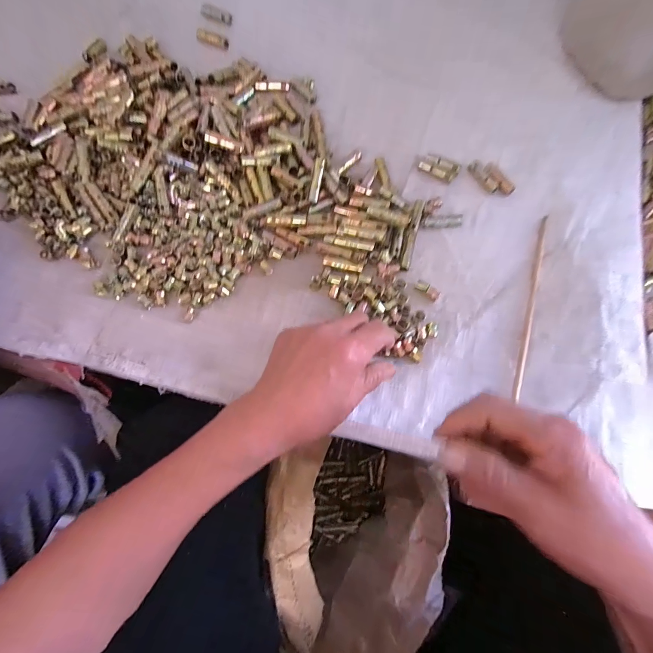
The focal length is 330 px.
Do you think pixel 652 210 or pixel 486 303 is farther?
pixel 652 210

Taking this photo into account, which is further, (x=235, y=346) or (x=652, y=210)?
(x=652, y=210)

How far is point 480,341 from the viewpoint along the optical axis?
31.4 centimetres

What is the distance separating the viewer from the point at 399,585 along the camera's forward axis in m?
0.36

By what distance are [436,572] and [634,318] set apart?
31.6cm

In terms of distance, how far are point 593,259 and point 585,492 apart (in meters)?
0.25

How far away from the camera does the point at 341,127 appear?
1.281ft

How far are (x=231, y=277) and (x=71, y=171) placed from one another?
0.20 m

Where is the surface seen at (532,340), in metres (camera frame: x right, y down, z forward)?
(0.189, 0.013, 0.306)

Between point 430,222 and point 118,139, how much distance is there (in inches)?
13.34

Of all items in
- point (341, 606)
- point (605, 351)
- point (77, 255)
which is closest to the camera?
point (605, 351)

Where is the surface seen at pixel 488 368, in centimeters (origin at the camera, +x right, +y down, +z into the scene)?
(14.8, 3.9, 30.4)

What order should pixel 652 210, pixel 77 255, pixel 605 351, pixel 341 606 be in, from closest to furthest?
pixel 605 351, pixel 77 255, pixel 652 210, pixel 341 606

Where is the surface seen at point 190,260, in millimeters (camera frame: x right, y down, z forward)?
(-137, -67, 333)

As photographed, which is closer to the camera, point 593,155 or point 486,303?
point 486,303

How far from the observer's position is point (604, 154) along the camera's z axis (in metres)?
0.38

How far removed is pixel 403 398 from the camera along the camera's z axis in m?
0.30

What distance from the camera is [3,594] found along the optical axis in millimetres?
197

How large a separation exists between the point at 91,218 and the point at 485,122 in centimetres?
44.7

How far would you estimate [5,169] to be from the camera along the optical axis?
1.170 ft

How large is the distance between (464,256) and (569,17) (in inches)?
13.22

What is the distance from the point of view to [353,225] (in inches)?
13.11

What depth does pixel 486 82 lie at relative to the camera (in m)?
0.39
